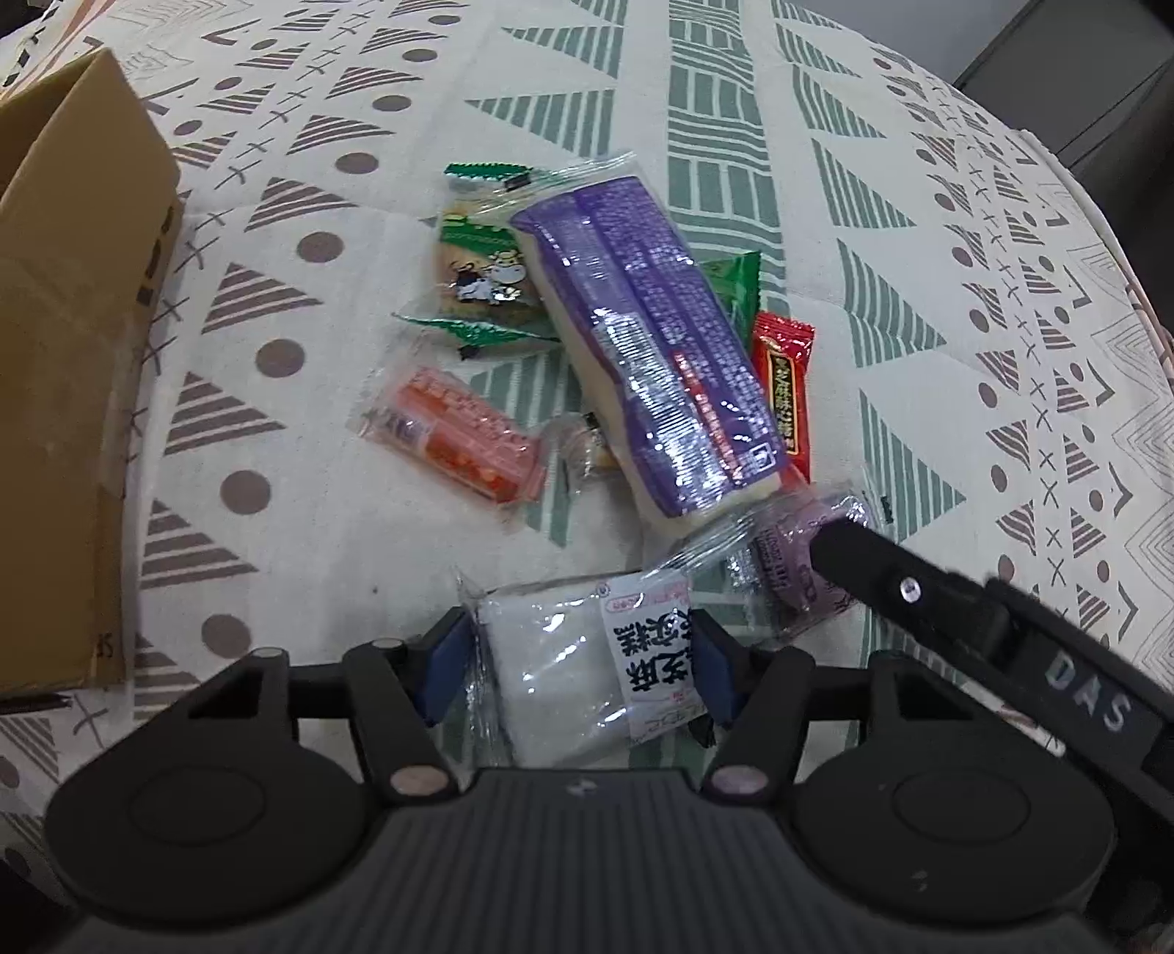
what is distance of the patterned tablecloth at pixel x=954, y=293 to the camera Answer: 24.6 centimetres
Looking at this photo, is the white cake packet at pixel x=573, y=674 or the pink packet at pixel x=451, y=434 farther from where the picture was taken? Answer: the pink packet
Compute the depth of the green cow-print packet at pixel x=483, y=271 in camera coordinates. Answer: 17.3 centimetres
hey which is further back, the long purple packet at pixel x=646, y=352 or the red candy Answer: the red candy
